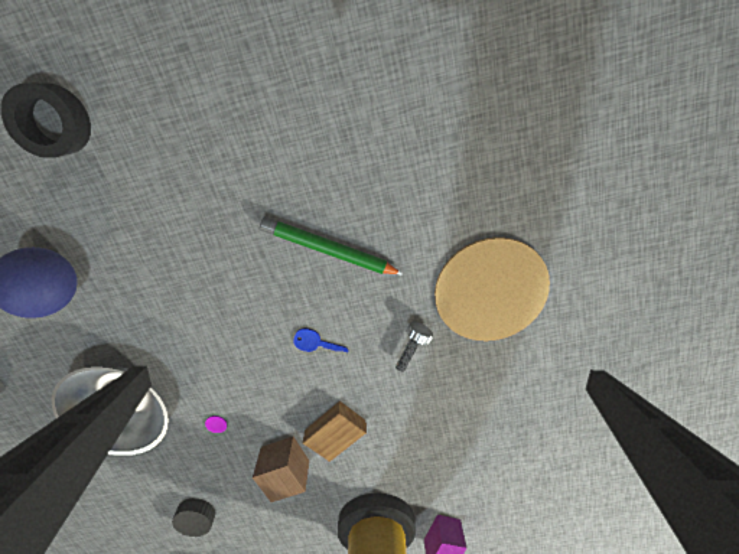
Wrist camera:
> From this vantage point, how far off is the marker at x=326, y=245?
around 35.0 centimeters
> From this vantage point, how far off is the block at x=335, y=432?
around 42.4 centimeters
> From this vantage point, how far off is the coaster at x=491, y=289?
around 37.8 centimeters
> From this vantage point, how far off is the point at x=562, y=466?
around 47.5 centimeters
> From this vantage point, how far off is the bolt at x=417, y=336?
around 37.5 centimeters
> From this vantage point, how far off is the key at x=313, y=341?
around 39.9 centimeters
